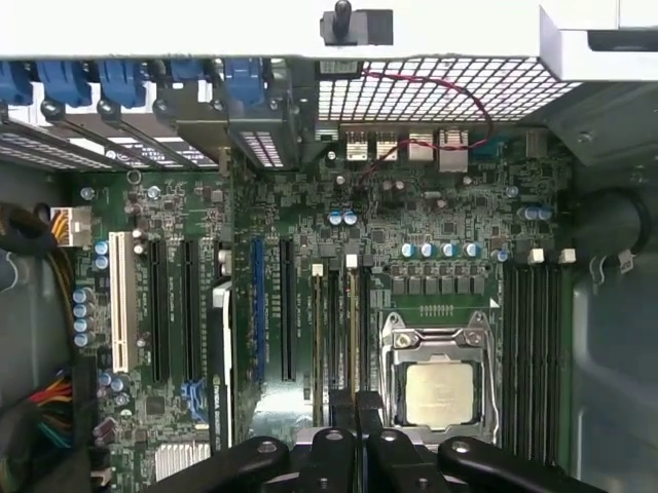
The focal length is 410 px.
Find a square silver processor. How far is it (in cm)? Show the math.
Pixel: (439, 362)
Edge pixels: (380, 381), (494, 377)
Apparent size = sqrt((494 - 380)^2 + (381 - 377)^2) = 114 px
Real size: about 7.4 cm
Depth = focal length * real size / apparent size = 410 * 7.4 / 114 = 26.6 cm
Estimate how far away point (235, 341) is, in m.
0.19
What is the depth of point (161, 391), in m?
0.26
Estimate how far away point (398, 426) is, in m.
0.26
